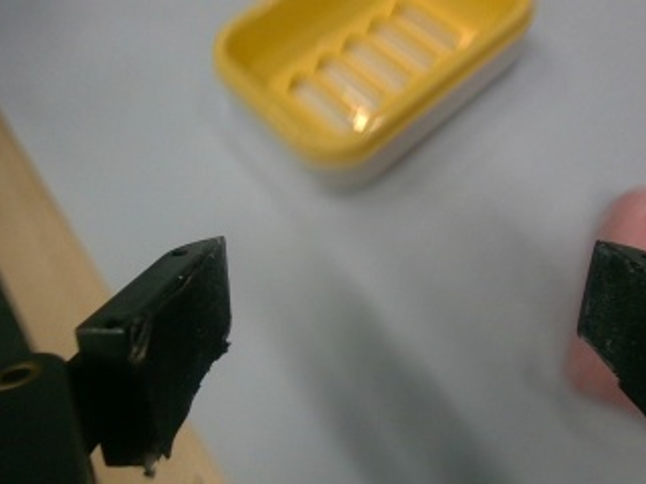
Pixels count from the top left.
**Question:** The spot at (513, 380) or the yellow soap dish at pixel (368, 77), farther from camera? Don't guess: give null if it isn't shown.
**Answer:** yellow soap dish at pixel (368, 77)

